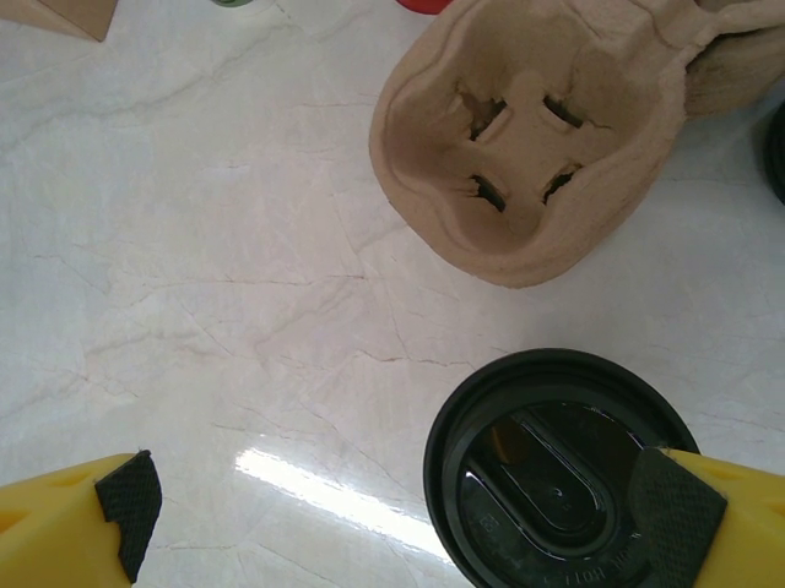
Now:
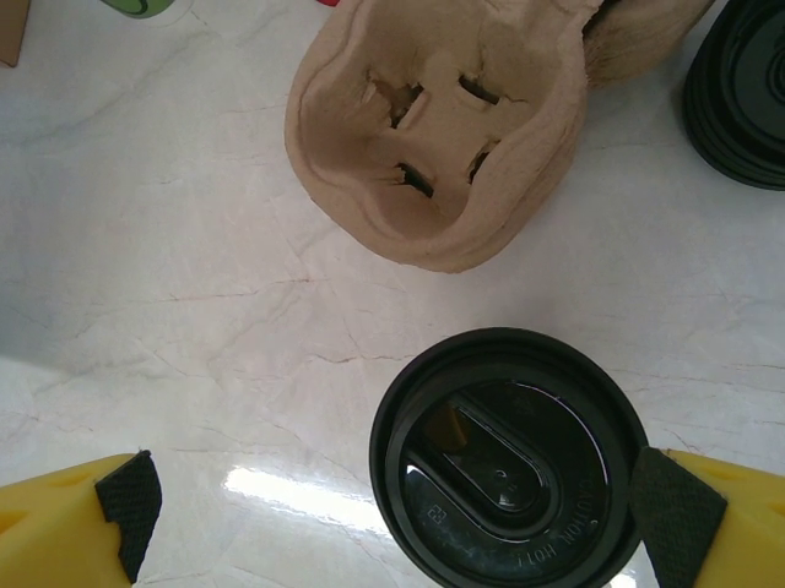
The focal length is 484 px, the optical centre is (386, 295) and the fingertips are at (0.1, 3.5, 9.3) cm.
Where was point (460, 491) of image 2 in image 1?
[515, 504]
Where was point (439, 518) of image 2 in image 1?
[491, 527]
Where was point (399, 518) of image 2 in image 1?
[450, 522]
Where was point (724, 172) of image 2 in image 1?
out of view
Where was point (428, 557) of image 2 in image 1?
[476, 564]
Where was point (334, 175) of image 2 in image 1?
[414, 182]
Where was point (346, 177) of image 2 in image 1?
[425, 184]
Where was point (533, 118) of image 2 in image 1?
[623, 148]
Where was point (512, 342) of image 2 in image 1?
[579, 365]
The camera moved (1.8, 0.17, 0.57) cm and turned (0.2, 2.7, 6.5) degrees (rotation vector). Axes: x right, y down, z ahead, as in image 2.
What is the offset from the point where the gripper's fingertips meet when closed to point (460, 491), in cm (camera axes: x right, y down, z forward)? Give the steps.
Match in image 1: (515, 504)
Lens distortion: small
Corrected for the turn = (515, 504) rotated by (-0.2, -2.7, -6.5) degrees = (514, 489)
Disparity in x = 514 - 460 = 54 px
Pixels from centre = 514 - 386 = 128 px
Depth = (focal length · move right - pixels from centre · move ahead) / disparity = (484 · 1.8 - 128 · 0.57) / 54 = (871.2 - 72.96) / 54 = 798.24 / 54 = 14.8 cm
Right of the camera = (x - centre x) · depth / focal length = (460 - 386) · 14.8 / 484 = 2.3 cm
Down from the camera = (y - centre y) · depth / focal length = (491 - 295) · 14.8 / 484 = 6.0 cm
Offset = (right, down, depth) - fingertips = (2.3, 6.0, 14.8) - (0.1, 3.5, 9.3) = (2.2, 2.5, 5.5) cm
Between the fingers? no
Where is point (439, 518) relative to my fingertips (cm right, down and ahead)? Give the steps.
Match in image 1: (491, 527)
Lens distortion: small
Corrected for the turn = (491, 527) rotated by (-0.2, -2.7, -6.5) degrees = (493, 515)
Disparity in x = 493 - 439 = 54 px
Pixels from centre = 493 - 386 = 107 px
Depth = (focal length · move right - pixels from centre · move ahead) / disparity = (484 · 1.8 - 107 · 0.57) / 54 = (871.2 - 60.99) / 54 = 810.21 / 54 = 15.0 cm
Right of the camera = (x - centre x) · depth / focal length = (439 - 386) · 15.0 / 484 = 1.6 cm
Down from the camera = (y - centre y) · depth / focal length = (518 - 295) · 15.0 / 484 = 6.9 cm
Offset = (right, down, depth) - fingertips = (1.6, 6.9, 15.0) - (0.1, 3.5, 9.3) = (1.5, 3.4, 5.7) cm
Between the fingers? no
